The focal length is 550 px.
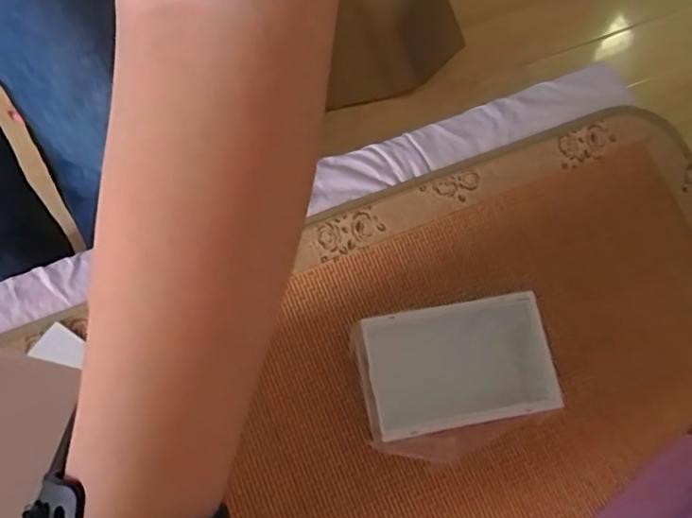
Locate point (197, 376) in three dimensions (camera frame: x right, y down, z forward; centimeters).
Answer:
(-4.3, 3.4, 16.1)

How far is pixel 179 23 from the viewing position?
16.0 cm

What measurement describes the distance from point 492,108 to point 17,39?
0.517 meters

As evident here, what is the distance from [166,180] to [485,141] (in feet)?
1.873

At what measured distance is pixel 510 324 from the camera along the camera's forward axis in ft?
1.847

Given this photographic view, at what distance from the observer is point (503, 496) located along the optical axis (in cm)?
57.4

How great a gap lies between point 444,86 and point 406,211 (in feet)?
2.928

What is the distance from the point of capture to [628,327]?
0.646 metres

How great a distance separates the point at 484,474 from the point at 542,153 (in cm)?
38.4

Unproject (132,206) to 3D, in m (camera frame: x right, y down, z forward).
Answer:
(-0.061, -0.015, 0.158)

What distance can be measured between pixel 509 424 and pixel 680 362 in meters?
0.227

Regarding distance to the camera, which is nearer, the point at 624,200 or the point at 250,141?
the point at 250,141

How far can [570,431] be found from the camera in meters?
0.602

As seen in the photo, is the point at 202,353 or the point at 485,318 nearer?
the point at 202,353

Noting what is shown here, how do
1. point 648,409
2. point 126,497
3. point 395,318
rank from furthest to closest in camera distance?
1. point 648,409
2. point 395,318
3. point 126,497

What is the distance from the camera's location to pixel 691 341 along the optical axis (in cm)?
64.5

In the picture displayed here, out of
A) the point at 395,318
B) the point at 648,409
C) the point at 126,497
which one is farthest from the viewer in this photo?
the point at 648,409

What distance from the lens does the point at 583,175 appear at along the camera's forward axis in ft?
2.222

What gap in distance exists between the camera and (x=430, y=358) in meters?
0.544

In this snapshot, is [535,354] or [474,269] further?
[474,269]

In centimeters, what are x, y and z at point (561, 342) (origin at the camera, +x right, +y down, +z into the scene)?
(24.8, 9.7, 63.6)

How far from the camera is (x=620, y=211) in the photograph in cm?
68.2

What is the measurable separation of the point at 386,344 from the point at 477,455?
0.535 ft
